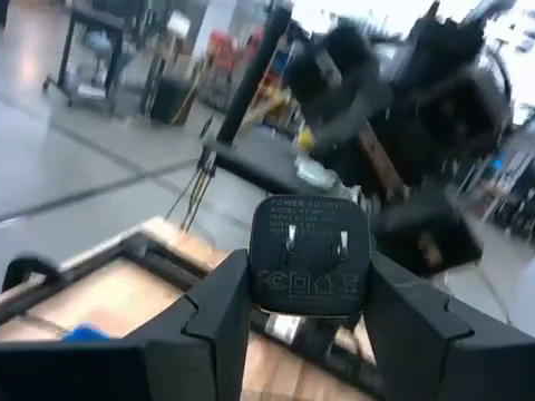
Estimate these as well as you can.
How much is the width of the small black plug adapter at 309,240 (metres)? 0.033 m
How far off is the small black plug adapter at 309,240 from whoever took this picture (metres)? 0.101 m
